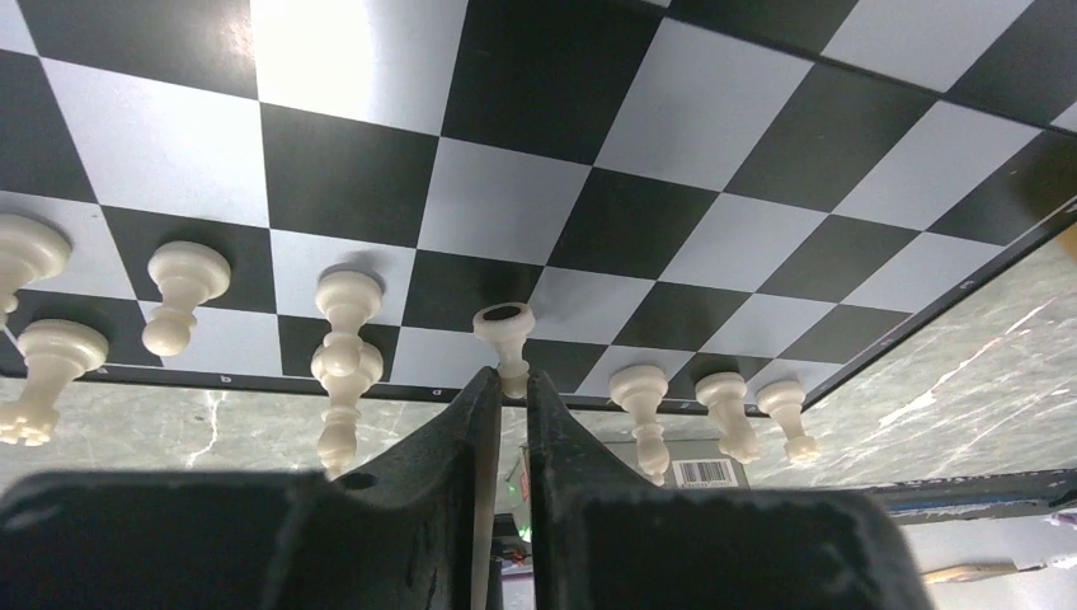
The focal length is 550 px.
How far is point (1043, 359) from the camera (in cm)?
25.1
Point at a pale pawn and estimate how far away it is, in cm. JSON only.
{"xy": [188, 266], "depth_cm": 11.7}
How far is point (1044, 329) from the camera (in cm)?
22.7
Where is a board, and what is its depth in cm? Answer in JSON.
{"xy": [742, 184], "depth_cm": 12.1}
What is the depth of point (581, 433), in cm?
9.5
